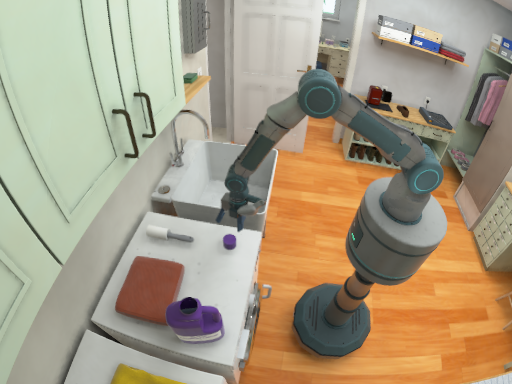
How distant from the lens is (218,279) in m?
1.00

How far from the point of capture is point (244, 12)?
7.057 ft

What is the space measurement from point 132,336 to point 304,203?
1993mm

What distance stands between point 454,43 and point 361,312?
2.99m

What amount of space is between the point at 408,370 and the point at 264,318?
1121mm

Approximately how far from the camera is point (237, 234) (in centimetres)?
116.3

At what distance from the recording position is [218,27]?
8.501ft

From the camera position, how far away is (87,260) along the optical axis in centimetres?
84.1

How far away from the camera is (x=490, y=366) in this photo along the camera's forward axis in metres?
1.21

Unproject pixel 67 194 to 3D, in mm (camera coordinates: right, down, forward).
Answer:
(-320, 4, 374)

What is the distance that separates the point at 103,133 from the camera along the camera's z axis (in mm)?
449

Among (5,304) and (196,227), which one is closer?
(5,304)

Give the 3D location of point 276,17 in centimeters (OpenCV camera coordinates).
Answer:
(19.3, -164.4, 213.3)

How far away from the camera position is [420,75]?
248.7 centimetres

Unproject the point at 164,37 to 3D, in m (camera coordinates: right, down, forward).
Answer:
(-0.238, -0.402, 0.585)

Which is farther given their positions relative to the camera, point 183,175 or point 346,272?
point 346,272

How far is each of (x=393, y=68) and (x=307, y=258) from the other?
230.3 centimetres

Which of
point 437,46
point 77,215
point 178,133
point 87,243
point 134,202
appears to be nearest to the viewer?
point 77,215

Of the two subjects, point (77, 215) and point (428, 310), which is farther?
point (428, 310)

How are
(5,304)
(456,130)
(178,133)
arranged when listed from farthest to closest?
(456,130)
(178,133)
(5,304)

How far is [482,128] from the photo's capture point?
8.578 ft

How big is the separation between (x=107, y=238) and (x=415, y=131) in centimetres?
301.4

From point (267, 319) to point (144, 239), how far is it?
1046 mm
